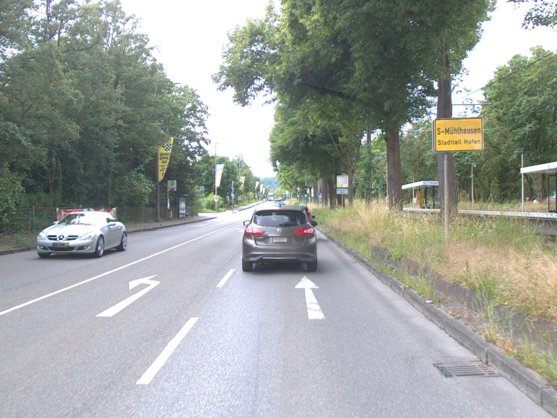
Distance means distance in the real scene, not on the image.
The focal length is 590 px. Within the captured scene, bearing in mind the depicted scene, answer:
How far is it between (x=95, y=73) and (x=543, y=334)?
2985 centimetres

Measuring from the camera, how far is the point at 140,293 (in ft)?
34.0

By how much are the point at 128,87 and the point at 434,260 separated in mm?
34118

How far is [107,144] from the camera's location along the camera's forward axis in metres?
40.4

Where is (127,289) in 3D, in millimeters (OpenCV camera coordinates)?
(-2764, 1405, 10775)

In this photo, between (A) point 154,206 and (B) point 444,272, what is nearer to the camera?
(B) point 444,272

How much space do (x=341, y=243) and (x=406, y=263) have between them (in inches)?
390

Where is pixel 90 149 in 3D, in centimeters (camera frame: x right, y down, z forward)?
(-1052, -317, 3309)

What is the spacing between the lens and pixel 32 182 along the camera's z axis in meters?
28.2

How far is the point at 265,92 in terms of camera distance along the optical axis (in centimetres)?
2261

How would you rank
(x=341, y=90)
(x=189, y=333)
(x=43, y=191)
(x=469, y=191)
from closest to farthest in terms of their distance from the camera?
(x=189, y=333) → (x=341, y=90) → (x=43, y=191) → (x=469, y=191)

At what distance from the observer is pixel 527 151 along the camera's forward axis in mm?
42687

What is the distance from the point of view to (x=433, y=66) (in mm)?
13837

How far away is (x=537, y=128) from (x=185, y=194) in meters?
34.3

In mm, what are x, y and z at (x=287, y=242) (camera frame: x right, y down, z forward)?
(195, 706, 12934)

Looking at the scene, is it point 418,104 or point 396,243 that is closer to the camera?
point 396,243

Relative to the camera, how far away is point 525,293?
6108mm

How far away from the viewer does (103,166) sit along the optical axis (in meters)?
35.6

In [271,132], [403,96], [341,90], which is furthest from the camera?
[271,132]

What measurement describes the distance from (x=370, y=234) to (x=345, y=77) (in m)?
7.98

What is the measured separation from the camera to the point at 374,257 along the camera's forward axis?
14830mm

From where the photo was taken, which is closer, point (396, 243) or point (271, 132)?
point (396, 243)

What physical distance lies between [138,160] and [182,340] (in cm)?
4763
